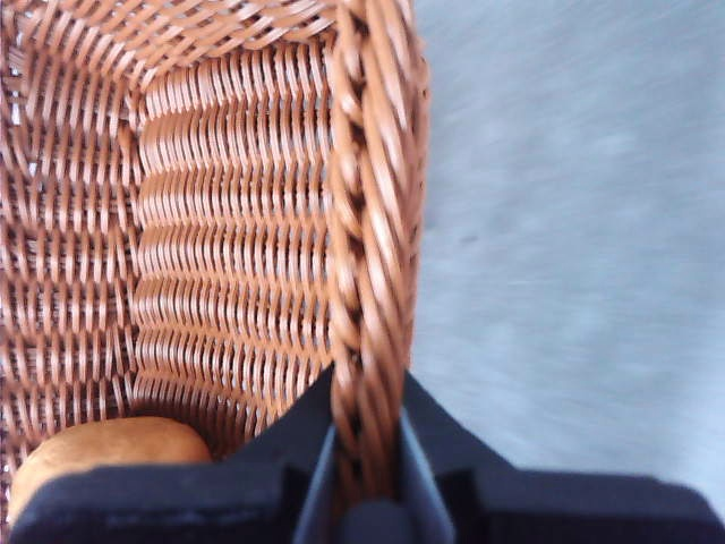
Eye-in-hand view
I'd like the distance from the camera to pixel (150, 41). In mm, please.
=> 188
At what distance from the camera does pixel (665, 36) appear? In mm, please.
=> 246
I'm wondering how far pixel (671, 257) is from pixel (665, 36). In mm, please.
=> 107
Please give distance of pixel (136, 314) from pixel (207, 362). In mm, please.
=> 48
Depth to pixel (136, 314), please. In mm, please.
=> 216
